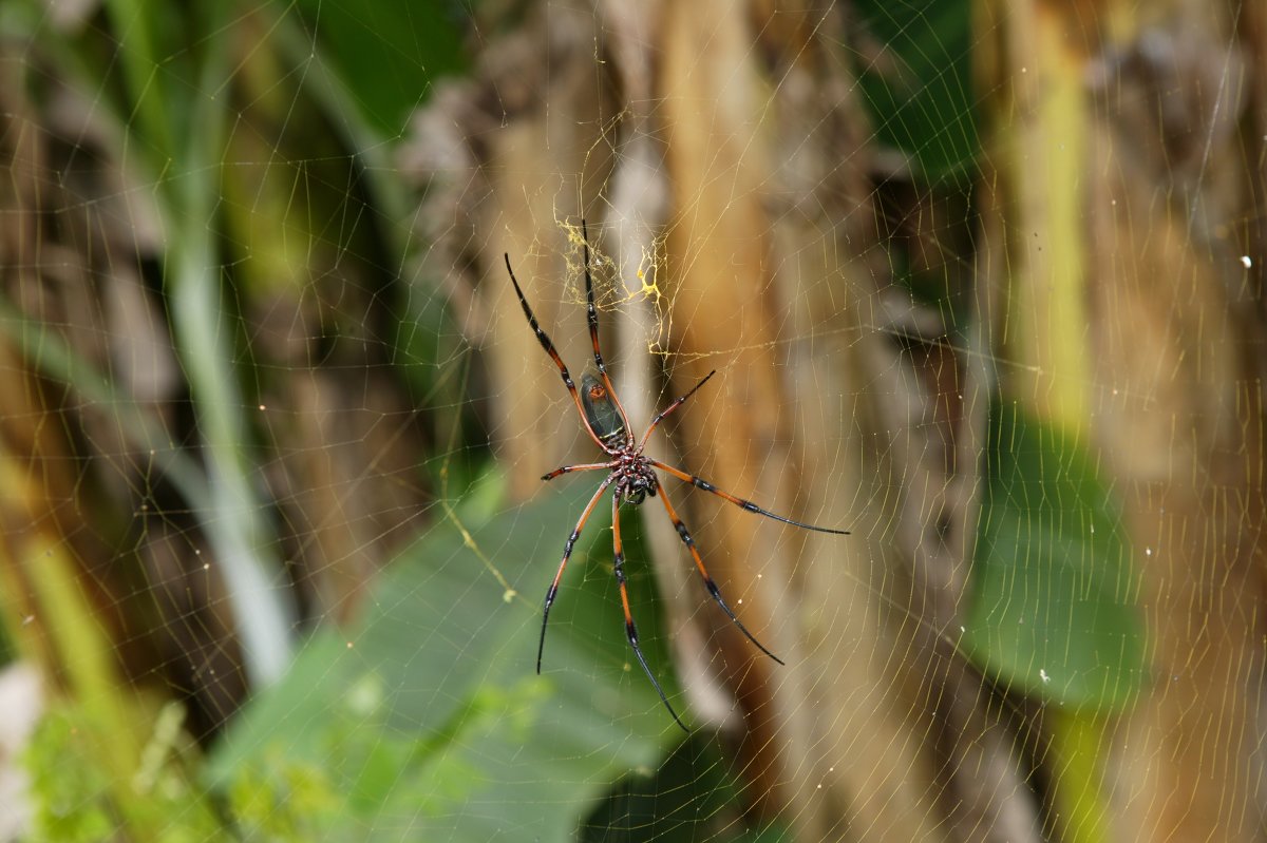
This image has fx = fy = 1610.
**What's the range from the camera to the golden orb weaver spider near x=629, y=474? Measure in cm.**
36.1 cm

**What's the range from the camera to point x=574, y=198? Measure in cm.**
34.1 cm

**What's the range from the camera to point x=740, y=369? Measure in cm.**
32.6 cm

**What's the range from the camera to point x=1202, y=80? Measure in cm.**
35.5 cm

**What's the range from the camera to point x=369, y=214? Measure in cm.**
40.1 cm

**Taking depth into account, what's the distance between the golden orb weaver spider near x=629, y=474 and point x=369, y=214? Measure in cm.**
10.0 cm

